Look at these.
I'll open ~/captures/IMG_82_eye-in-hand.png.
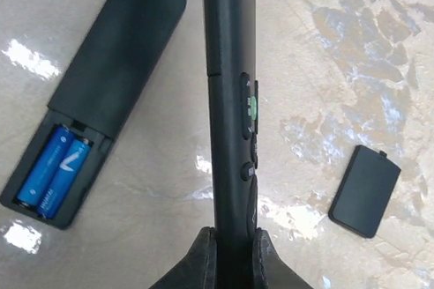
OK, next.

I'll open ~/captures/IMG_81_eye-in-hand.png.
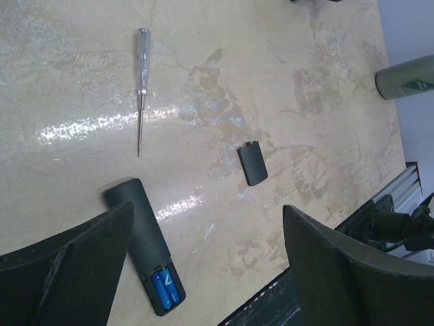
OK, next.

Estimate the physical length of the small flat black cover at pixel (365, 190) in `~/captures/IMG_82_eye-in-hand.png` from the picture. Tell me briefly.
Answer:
Looks like 5.9 centimetres.
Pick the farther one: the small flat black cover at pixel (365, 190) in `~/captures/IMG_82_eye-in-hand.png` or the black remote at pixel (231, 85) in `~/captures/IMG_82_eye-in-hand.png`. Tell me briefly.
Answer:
Looks like the small flat black cover.
